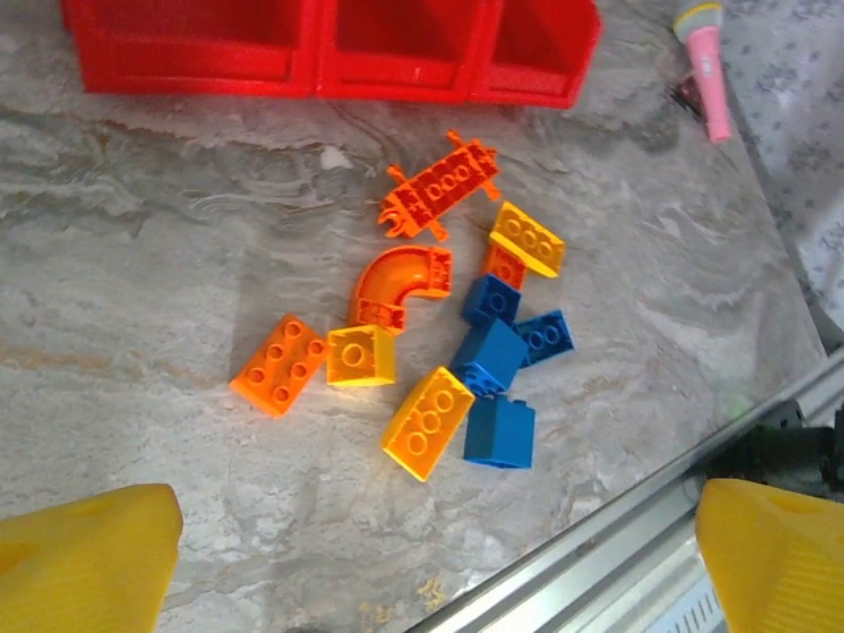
- Does the orange brick @ (280, 369) sit right of your fingertips?
- no
- As the picture shows it, must the yellow brick @ (361, 352) be moved right or left so that it lines up with the unmoving gripper?
- right
- Which direction, right or left, would a robot push the yellow lego @ (420, 431) to get it to the orange brick @ (280, 369)?
- left
- Is it true that advancing the gripper 0.4 m would make its fingertips overshoot the yellow brick @ (361, 352)?
- yes
